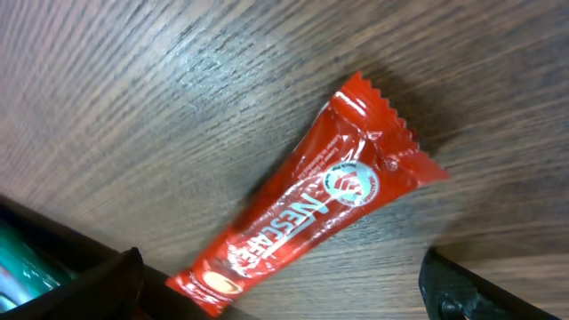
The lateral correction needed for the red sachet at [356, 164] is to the right.
